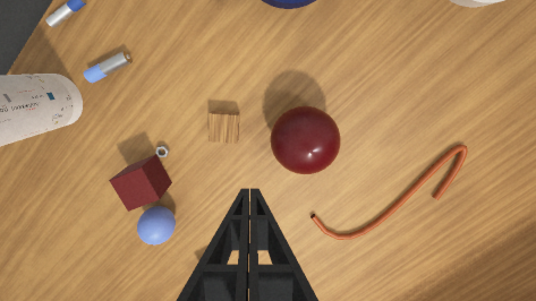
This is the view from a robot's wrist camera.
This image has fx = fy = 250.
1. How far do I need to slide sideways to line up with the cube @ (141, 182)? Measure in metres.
That's 0.115 m to the left.
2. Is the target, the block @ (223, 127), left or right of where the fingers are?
Left.
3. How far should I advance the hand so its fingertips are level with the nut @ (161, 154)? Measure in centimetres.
Around 16.2 cm forward.
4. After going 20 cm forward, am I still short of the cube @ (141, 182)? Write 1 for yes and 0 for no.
0
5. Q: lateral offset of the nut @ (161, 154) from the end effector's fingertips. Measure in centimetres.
I'd say 10.5 cm to the left.
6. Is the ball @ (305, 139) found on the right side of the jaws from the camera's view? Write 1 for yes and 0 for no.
1
